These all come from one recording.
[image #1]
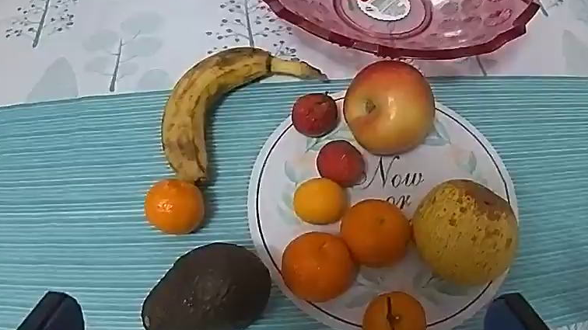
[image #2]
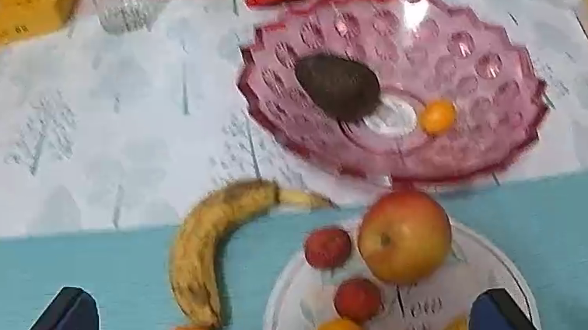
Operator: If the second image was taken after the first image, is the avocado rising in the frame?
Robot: Yes.
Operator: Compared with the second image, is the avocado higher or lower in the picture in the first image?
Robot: Lower.
